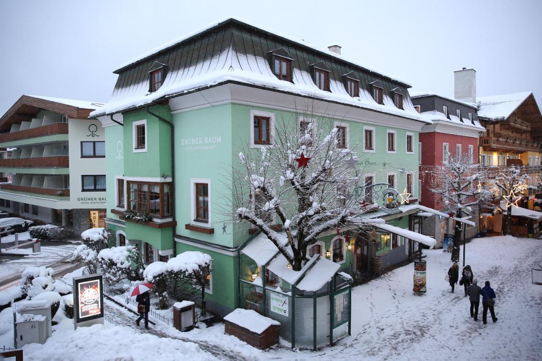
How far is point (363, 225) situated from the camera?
1345 cm

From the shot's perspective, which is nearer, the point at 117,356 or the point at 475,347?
the point at 117,356

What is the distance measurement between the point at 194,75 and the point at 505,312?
15.9 m

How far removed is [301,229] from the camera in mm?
12089

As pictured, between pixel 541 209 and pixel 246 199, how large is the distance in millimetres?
44590

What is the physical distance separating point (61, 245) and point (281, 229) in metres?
22.6

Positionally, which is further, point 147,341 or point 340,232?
point 340,232

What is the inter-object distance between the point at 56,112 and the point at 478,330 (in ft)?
114

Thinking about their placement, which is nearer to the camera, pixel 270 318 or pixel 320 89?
pixel 270 318

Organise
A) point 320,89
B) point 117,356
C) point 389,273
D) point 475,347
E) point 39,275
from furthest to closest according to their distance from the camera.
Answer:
point 389,273
point 320,89
point 39,275
point 475,347
point 117,356

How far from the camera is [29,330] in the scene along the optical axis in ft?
34.3

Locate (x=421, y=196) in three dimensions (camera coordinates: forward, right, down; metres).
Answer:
(28.54, 12.09, 1.32)

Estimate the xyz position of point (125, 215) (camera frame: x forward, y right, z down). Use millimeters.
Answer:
(17748, -7303, 1748)

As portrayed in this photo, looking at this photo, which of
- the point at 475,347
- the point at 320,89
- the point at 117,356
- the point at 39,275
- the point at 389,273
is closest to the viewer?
the point at 117,356

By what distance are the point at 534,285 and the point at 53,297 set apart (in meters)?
21.7

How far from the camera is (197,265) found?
13.3 m

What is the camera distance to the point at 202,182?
14.9 metres

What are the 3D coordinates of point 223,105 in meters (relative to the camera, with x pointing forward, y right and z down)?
(13.93, -1.86, -2.96)

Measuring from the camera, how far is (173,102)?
15.9 meters

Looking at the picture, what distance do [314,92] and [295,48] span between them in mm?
2802

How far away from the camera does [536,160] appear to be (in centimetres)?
5236

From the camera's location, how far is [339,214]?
478 inches

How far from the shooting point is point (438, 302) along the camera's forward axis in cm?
1585
